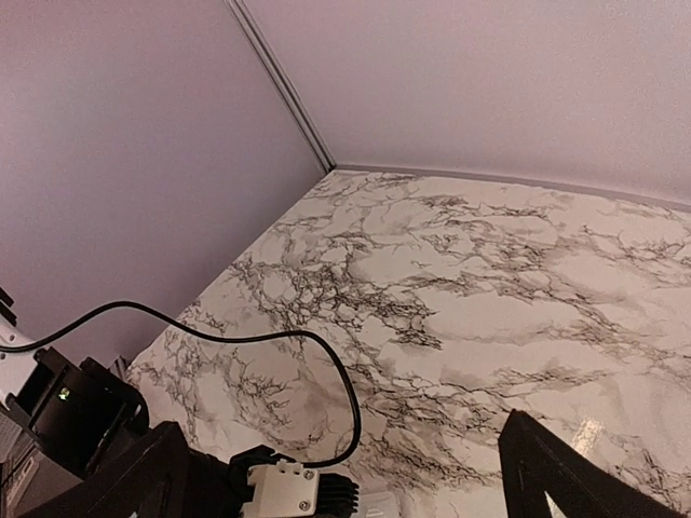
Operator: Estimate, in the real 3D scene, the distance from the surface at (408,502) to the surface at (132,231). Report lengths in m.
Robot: Around 0.723m, point to point.
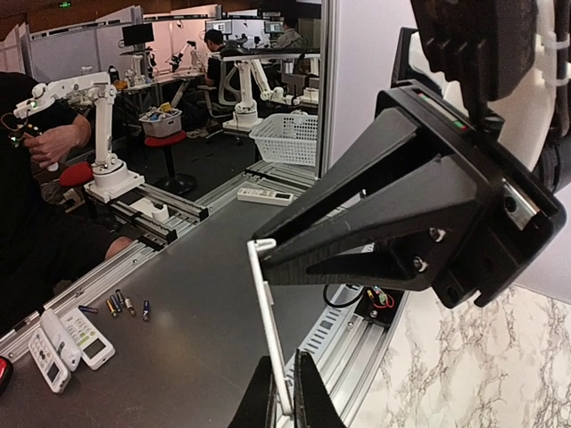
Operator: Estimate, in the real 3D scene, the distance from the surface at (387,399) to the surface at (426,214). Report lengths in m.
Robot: Around 0.404m, point to point.
